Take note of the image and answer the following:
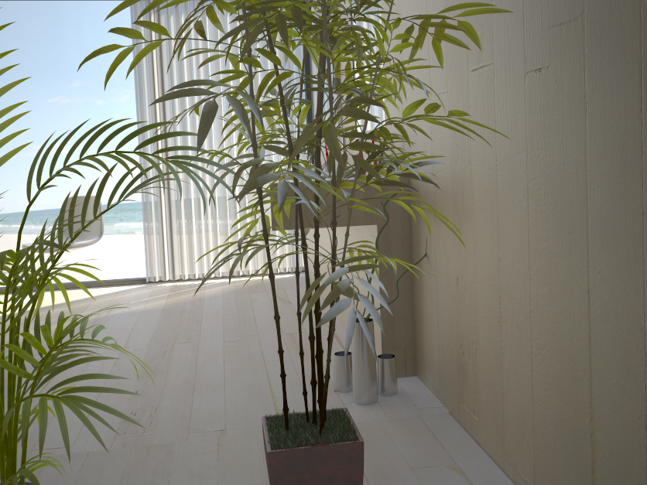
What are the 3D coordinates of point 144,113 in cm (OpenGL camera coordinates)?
(-125, 91, -479)

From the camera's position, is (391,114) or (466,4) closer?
(466,4)

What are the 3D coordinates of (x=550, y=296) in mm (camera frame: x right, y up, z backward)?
(505, -120, -1520)

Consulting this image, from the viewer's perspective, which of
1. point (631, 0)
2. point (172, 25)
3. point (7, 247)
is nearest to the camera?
point (631, 0)

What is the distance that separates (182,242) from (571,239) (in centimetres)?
383

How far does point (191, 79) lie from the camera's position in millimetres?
4815

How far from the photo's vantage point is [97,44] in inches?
568

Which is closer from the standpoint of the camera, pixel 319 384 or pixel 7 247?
pixel 319 384

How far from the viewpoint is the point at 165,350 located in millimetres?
3238

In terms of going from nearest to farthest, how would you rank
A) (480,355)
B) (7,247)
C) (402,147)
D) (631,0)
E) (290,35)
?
(631,0), (290,35), (480,355), (402,147), (7,247)

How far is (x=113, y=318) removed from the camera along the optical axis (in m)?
3.96

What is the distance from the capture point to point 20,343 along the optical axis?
138 inches

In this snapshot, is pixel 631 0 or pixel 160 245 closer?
pixel 631 0

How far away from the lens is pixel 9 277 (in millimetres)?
1180

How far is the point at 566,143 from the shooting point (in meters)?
1.39

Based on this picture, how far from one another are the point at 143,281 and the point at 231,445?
3.11 meters

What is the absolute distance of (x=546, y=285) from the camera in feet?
5.04

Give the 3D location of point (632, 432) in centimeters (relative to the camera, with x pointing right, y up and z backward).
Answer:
(56, -34, -124)

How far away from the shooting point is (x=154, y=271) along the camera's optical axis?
492cm

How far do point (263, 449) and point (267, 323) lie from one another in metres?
1.58

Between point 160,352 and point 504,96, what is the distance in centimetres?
212

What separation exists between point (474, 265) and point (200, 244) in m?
3.26

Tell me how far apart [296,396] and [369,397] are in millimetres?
290
